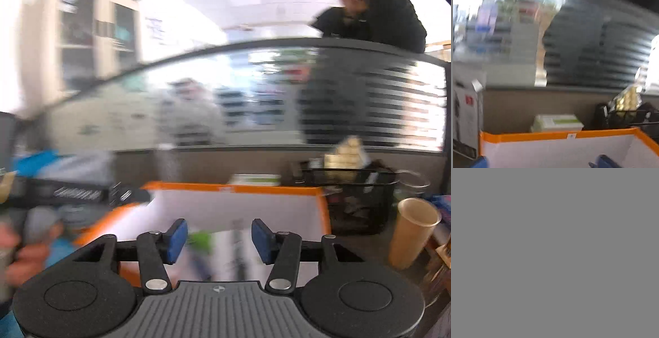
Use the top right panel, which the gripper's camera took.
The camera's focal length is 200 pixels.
By what amount is the spot at (628, 20) deeper than the orange-rimmed box near (559, 135)?
Options: 30.3cm | 65.9cm | 13.9cm | 6.4cm
13.9cm
Checking: how far is the spot at (546, 42) from my camera right now?
Options: 27.9cm | 40.0cm
40.0cm
So how far away from us is the spot at (636, 65) in this picture?
Options: 28.5cm | 49.7cm | 86.8cm | 16.3cm
49.7cm
How do the spot at (599, 20) and the spot at (557, 166) compare, which is closer to the camera?
Options: the spot at (599, 20) | the spot at (557, 166)
the spot at (557, 166)
the depth at the spot at (577, 121)?
Options: 21.0cm | 44.1cm
44.1cm
In this picture, how far from the camera is the spot at (615, 28)?
Options: 44.3cm | 78.9cm
44.3cm
